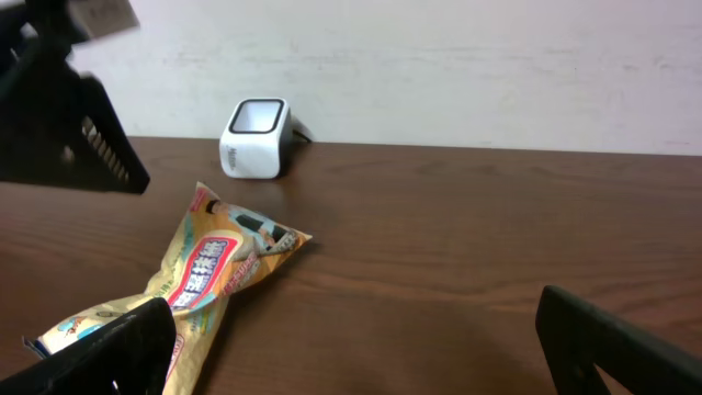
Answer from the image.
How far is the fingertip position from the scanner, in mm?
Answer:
425
